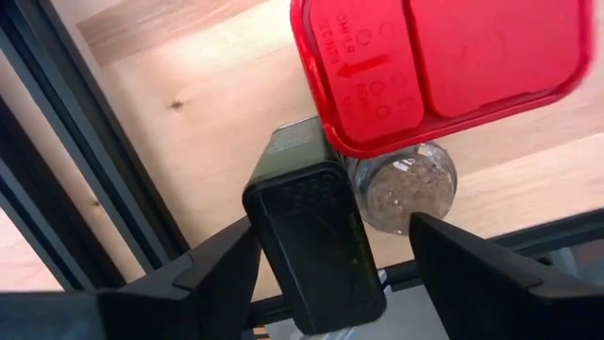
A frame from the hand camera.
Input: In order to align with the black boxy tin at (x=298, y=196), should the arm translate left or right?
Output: Left for the black boxy tin at (x=298, y=196).
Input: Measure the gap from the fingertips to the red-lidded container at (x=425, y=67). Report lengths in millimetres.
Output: Something like 60 mm.
